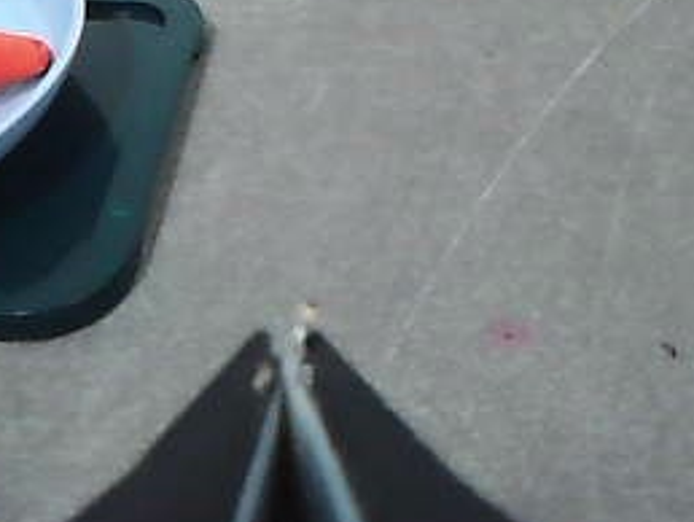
How far is the spot at (170, 95) from me, looking through this camera? Use millimeters. Leave out the unit.
368
What's the depth to the spot at (30, 361)? Use millimeters. Leave out the unit.
296
For the spot at (638, 168) and the spot at (291, 434), whose distance to the camera is larger?
spot at (638, 168)
Give me the depth of the spot at (394, 12). Use millimeters. Leave out the unit.
418
Distance, the spot at (394, 12) to the spot at (291, 434)? Use millimeters. Leave out the unit.
323
Looking at this photo, what's the depth of the spot at (106, 200)? Use millimeters. Leave out the unit.
330
Guess how far the spot at (595, 203) is from the lens. Use millimeters. Leave out the unit.
337
